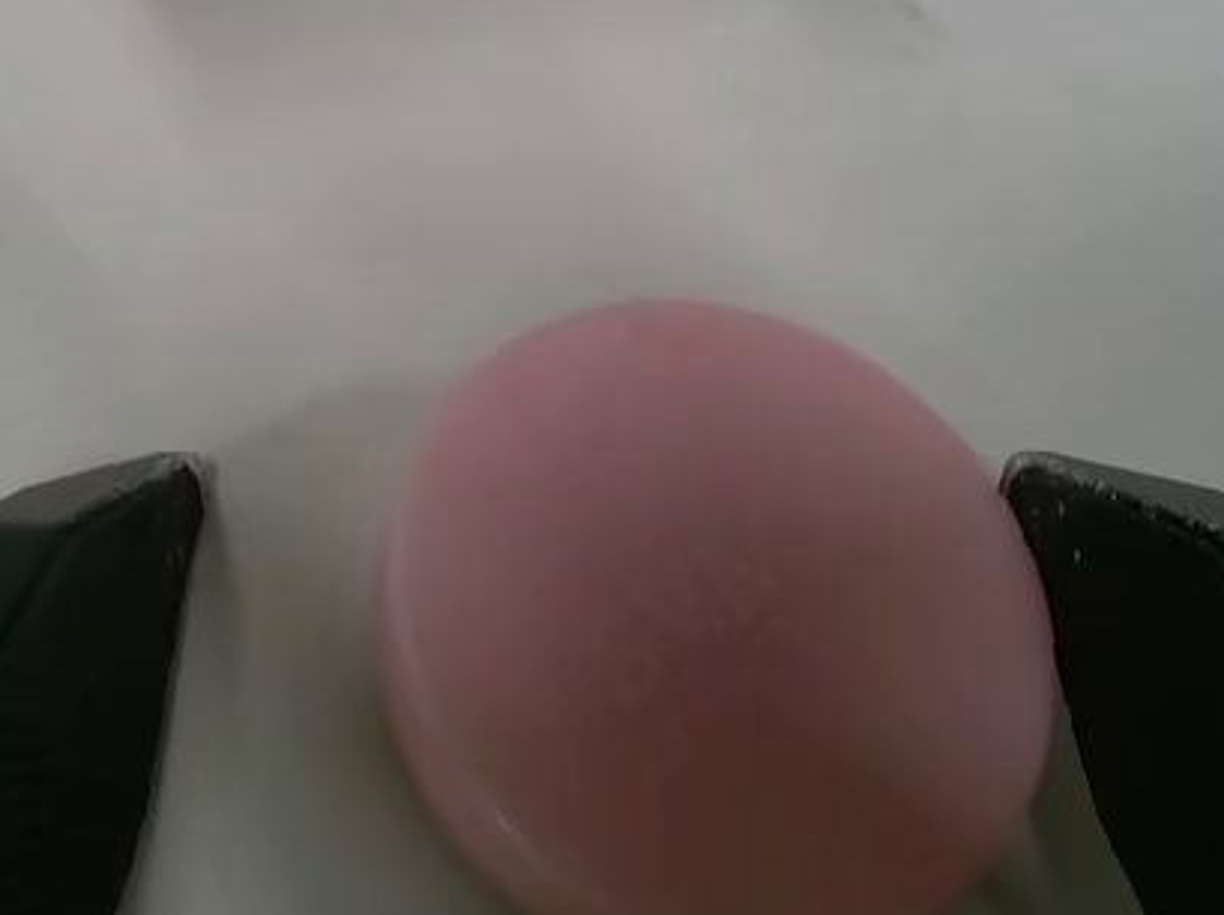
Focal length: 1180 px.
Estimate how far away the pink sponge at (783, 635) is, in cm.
8.8
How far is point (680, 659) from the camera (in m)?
0.09
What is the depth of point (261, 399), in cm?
11.1
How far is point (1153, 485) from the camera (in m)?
0.09
